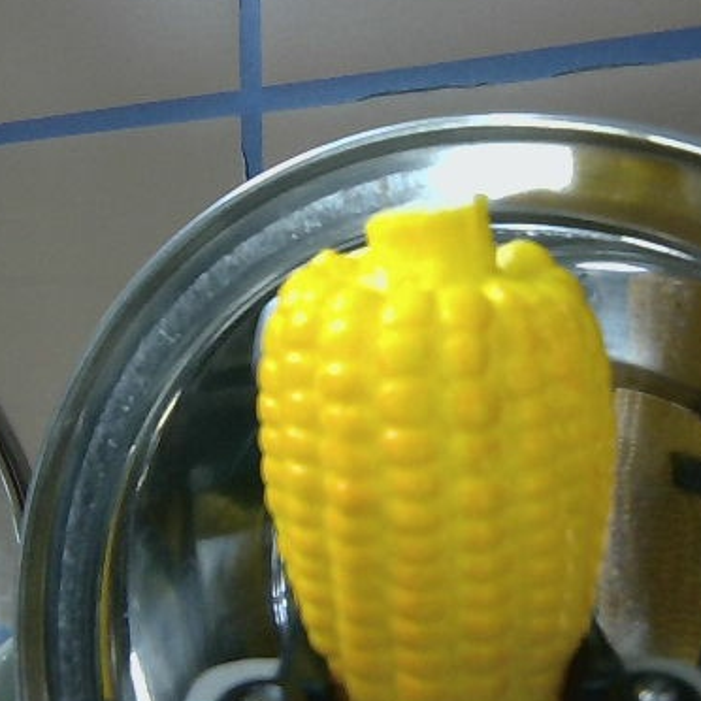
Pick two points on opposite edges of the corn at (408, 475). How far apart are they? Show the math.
Actual size: about 5.3 cm
Edge pixels: (262, 475), (613, 475)
Size in the image = 613 - 262 = 351 px
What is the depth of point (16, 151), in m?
0.406
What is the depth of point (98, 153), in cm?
38.2
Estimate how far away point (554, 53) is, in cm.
28.8
